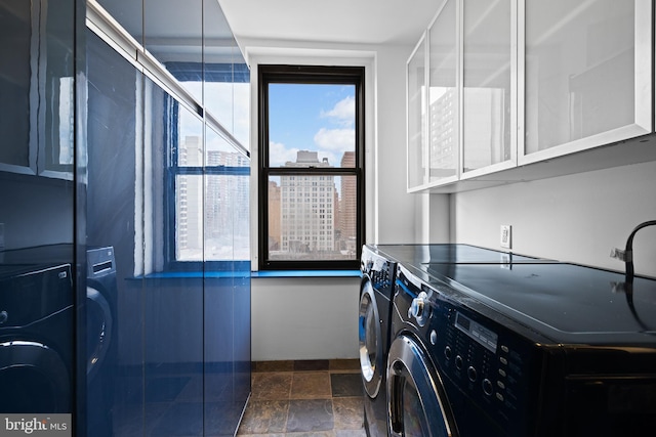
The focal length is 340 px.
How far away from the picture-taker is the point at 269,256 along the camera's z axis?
113 inches

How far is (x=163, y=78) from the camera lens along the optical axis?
97 centimetres

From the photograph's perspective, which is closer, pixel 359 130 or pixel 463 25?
pixel 463 25

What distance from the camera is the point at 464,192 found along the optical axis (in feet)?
7.25

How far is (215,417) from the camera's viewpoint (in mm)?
1439

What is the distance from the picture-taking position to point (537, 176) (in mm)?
1363

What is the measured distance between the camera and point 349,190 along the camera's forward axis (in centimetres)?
293

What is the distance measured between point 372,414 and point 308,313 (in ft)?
4.19

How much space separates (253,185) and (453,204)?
157 cm

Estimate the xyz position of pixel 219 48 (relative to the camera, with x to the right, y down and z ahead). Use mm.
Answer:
(-488, -768, 1517)

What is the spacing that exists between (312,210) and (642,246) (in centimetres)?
218

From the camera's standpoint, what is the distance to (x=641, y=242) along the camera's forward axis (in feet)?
3.40

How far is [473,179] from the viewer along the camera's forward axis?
1.46 meters

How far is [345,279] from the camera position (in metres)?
2.69

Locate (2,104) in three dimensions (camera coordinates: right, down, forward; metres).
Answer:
(-0.47, -0.16, 0.48)

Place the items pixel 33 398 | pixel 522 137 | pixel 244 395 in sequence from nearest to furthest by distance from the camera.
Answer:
pixel 33 398, pixel 522 137, pixel 244 395

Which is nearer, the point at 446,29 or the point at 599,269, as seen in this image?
the point at 599,269

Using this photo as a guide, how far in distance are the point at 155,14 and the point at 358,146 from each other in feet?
7.02

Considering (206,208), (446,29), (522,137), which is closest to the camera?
(522,137)

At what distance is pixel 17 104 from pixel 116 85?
26cm

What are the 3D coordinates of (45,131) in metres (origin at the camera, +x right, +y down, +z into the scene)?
(-0.46, -0.14, 0.54)

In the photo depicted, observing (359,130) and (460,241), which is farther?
(359,130)

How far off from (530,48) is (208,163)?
1.16 metres
